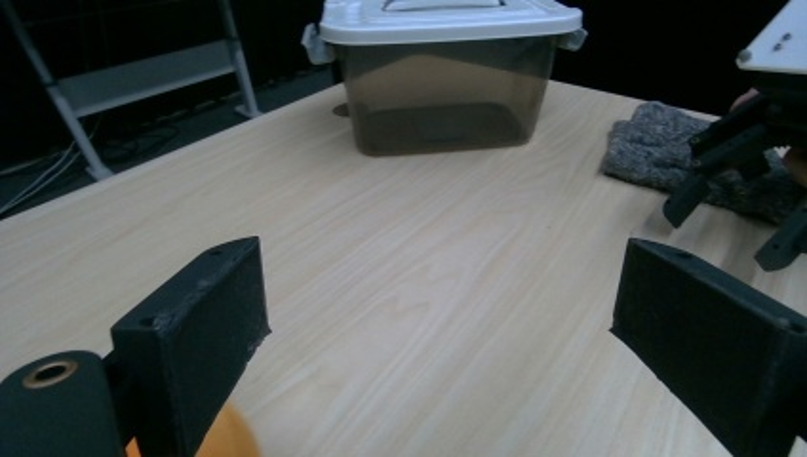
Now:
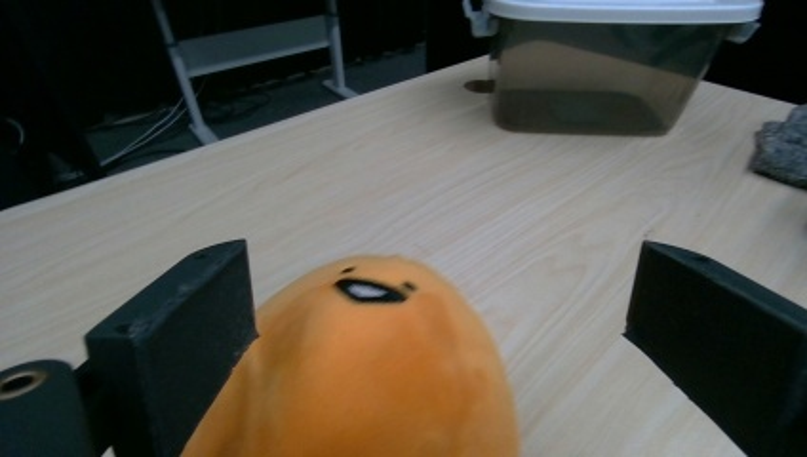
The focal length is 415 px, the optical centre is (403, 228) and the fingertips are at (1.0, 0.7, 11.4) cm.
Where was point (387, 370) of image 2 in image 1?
out of view
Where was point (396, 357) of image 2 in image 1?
out of view
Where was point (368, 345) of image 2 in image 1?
out of view
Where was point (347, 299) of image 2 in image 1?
out of view
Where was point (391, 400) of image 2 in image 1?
out of view
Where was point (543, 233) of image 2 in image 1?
[390, 269]
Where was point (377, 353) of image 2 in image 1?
out of view
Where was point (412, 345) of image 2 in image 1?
out of view
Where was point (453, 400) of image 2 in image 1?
out of view
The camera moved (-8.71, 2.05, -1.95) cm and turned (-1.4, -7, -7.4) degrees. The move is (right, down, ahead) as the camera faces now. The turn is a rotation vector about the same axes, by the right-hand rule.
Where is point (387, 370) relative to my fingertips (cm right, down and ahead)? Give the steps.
Same point in image 1: out of view, so can't triangulate
Depth by eye ≈ 12.7 cm
Right of the camera = (x − centre x) × depth / focal length = (387 − 403) × 12.7 / 415 = -0.5 cm
Down from the camera = (y − centre y) × depth / focal length = (370 − 228) × 12.7 / 415 = 4.3 cm
From the fingertips = (right, down, depth) − fingertips = (-0.5, 4.3, 12.7) − (1.0, 0.7, 11.4) = (-1.5, 3.6, 1.3) cm
Between the fingers? no
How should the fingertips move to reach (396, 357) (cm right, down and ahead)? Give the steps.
Same point in image 1: out of view, so can't triangulate
Depth by eye ≈ 13.1 cm
Right of the camera = (x − centre x) × depth / focal length = (396 − 403) × 13.1 / 415 = -0.2 cm
Down from the camera = (y − centre y) × depth / focal length = (357 − 228) × 13.1 / 415 = 4.1 cm
From the fingertips = (right, down, depth) − fingertips = (-0.2, 4.1, 13.1) − (1.0, 0.7, 11.4) = (-1.2, 3.4, 1.7) cm
Between the fingers? no
